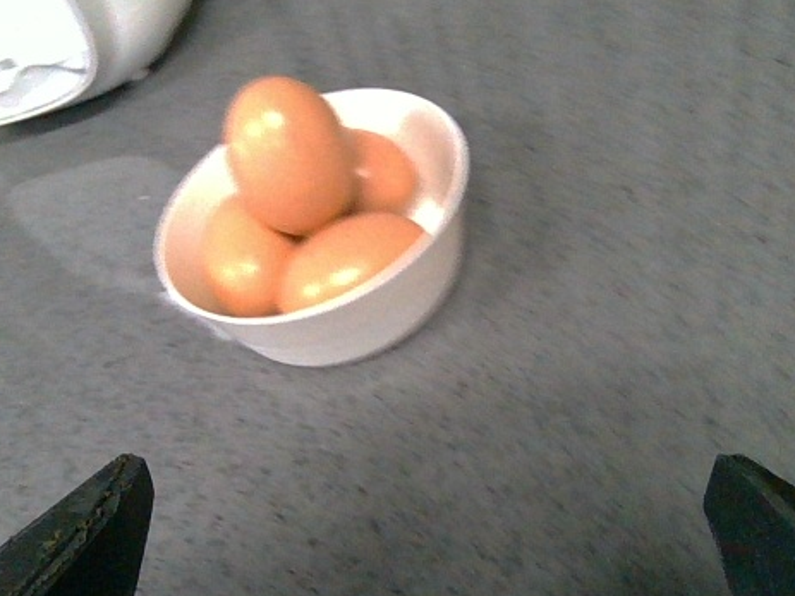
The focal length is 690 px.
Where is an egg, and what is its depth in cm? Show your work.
Pixel: (291, 157)
Endpoints: (259, 80), (319, 228)
Apparent size = √((319 − 259)² + (228 − 80)²) = 160 px
Physical size ≈ 5.3 cm
Distance from the camera = focal length × physical size / apparent size = 690 × 5.3 / 160 = 22.9 cm
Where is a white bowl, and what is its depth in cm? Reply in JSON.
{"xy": [340, 330], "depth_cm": 22.2}
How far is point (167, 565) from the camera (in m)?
0.23
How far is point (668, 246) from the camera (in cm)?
23.9
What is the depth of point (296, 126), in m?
0.22
